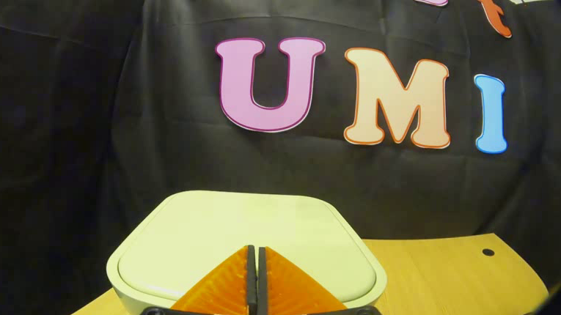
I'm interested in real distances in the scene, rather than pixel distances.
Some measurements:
I'm wondering how far the point at (215, 1) is from the point at (446, 214). Answer: 108.3 cm.
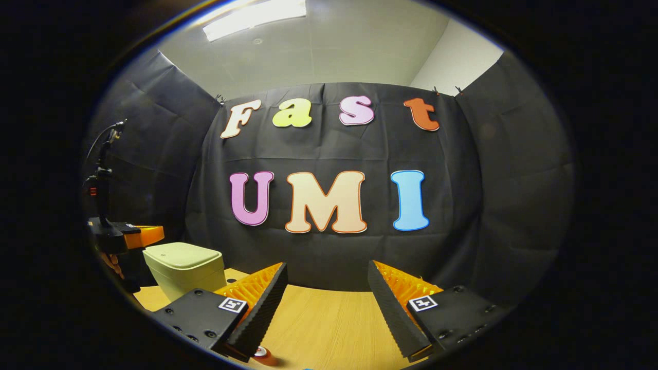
I'm wondering how far the point at (271, 199) is from the point at (258, 124). Answer: 54.4 cm.
